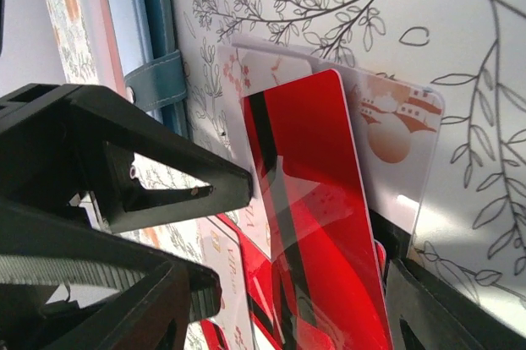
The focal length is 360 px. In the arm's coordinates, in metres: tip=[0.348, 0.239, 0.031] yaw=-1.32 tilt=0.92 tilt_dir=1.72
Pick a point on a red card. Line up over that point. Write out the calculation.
Red card: pixel (326, 288)
Where the gripper would land: (347, 250)
Gap right in the picture: about -0.008 m
Gap up in the picture: about -0.021 m
Picture right, in the arm's axes = (cos(yaw), sin(yaw)) = (cos(-1.32), sin(-1.32)) = (0.248, -0.969)
Picture up, in the arm's axes = (-sin(yaw), cos(yaw)) = (0.969, 0.248)
Move = gap right * picture right + gap up * picture up = -0.008 * (0.248, -0.969) + (-0.021) * (0.969, 0.248) = (-0.022, 0.003) m
Goal = tip + move = (0.348, 0.239) + (-0.022, 0.003) = (0.326, 0.242) m
Length of the move = sqrt((-0.022)^2 + 0.003^2) = 0.022 m
Lined up already (within 0.02 m)? 0.022 >= 0.02, so no
